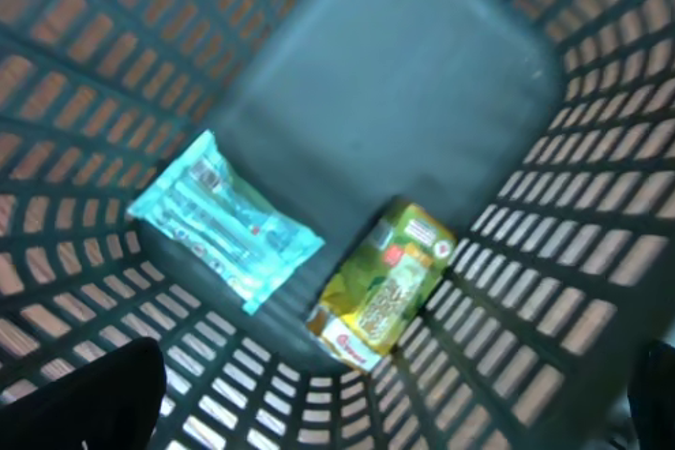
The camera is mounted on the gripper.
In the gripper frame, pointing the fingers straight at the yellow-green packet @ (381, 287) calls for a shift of 0.6 cm to the left and 13.2 cm down.
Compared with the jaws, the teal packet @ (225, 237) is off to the left.
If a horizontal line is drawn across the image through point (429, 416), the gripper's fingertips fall above it.
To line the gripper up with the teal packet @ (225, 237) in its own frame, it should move 12.9 cm to the left and 10.5 cm down.
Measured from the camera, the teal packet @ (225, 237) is 35.0 cm away.
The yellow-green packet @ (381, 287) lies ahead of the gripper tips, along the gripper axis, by 20.4 cm.
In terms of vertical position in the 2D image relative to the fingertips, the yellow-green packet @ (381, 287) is further up.
